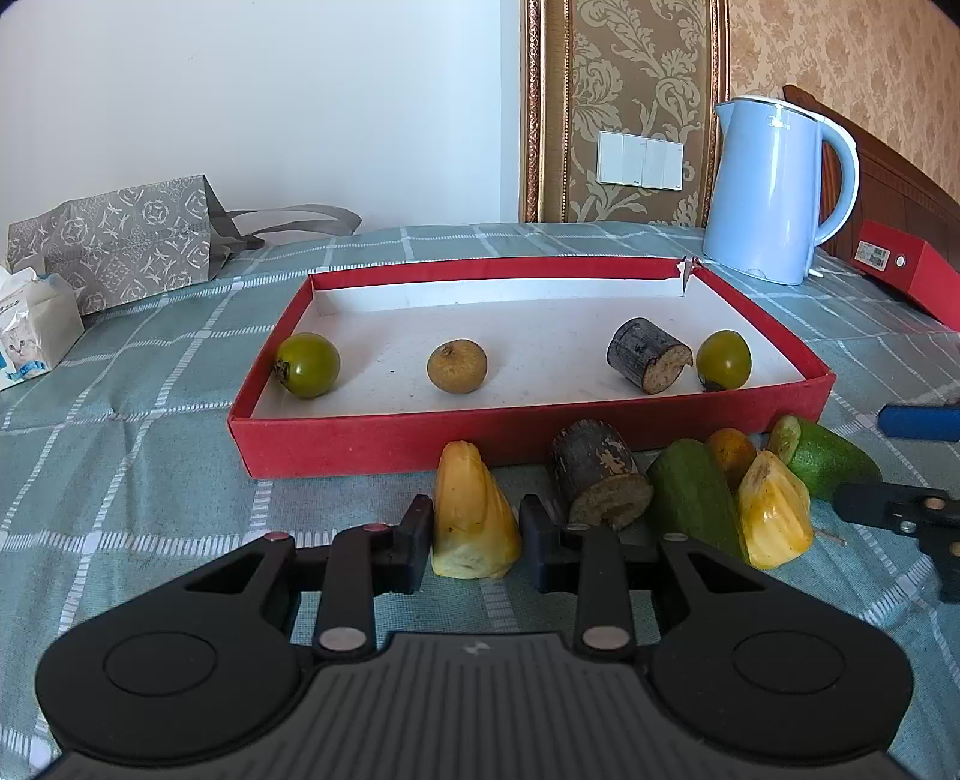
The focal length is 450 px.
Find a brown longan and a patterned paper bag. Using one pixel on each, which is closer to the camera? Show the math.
Brown longan: pixel (458, 366), depth ≈ 22.1 cm
Patterned paper bag: pixel (120, 240), depth ≈ 34.5 cm
Depths: 22.1 < 34.5
Closer: brown longan
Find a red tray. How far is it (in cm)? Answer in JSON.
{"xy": [528, 432], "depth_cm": 18.1}
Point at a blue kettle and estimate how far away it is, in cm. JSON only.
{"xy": [774, 186], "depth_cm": 40.6}
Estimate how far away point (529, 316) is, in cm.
31.8
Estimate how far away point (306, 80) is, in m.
0.541
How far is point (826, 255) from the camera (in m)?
0.635
